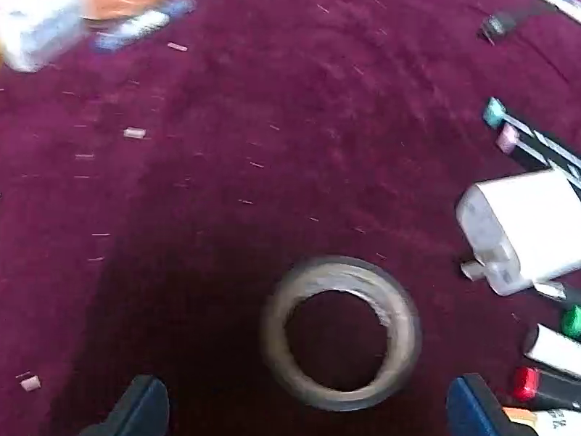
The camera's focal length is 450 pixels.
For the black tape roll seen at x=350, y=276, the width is 5.8 cm.
